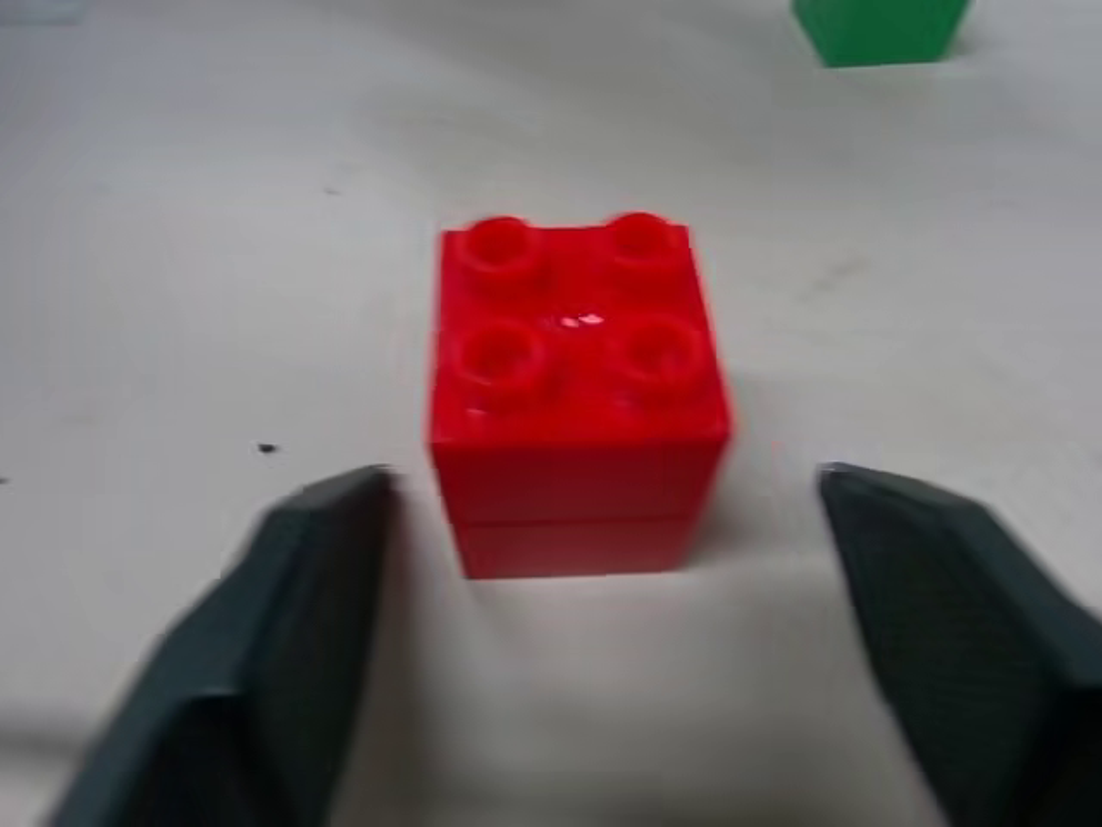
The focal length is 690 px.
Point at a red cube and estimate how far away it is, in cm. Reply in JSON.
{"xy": [579, 388], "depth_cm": 7.4}
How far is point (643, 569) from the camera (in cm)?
9.3
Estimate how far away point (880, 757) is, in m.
0.078
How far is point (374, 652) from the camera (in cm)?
8.9
